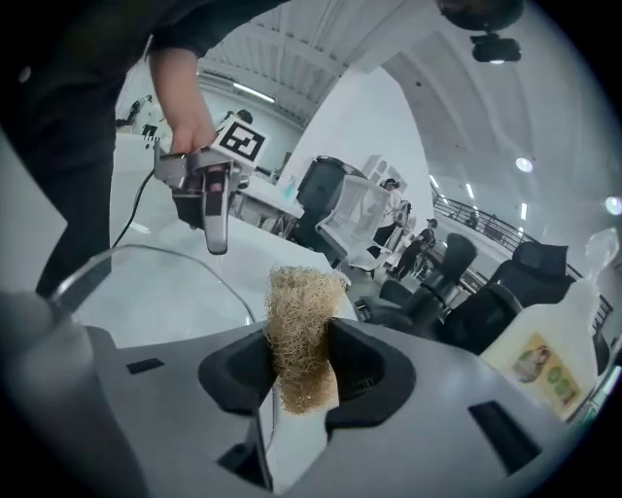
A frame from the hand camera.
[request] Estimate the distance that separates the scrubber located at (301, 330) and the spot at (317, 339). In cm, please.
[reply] 1.3 cm
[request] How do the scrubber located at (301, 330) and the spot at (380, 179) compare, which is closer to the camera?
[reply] the scrubber located at (301, 330)
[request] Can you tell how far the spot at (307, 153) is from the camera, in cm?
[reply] 150.3 cm
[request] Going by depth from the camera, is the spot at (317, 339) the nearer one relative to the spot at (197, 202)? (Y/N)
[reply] Y
